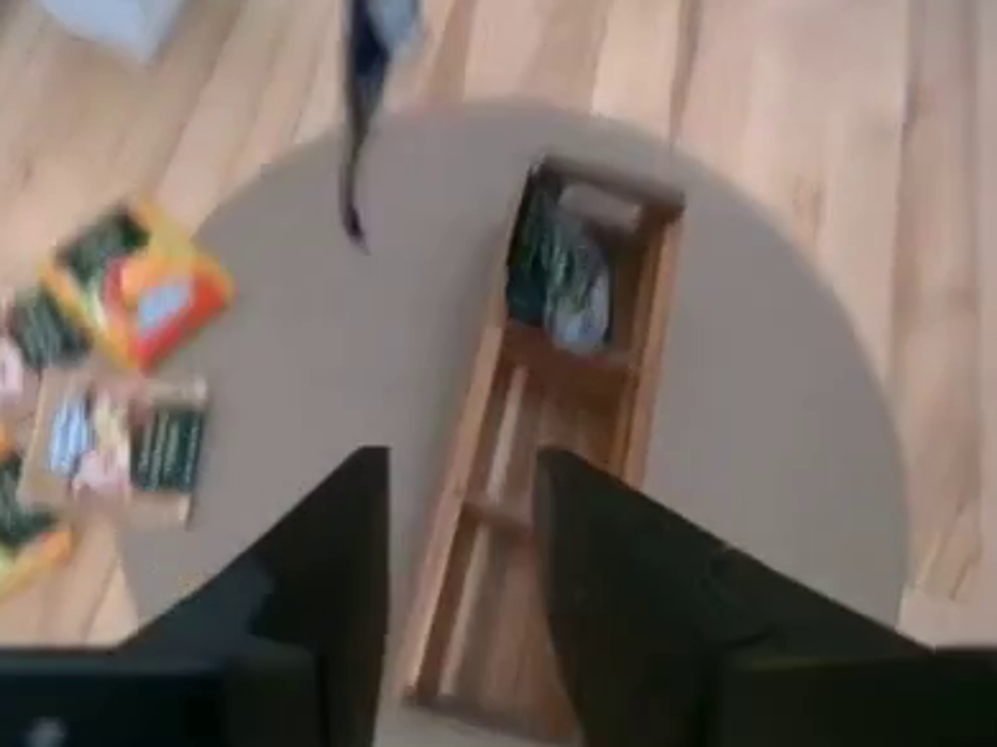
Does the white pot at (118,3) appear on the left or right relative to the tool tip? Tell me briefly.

Left, I think.

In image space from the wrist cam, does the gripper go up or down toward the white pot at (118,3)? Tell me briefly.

The gripper should go up.

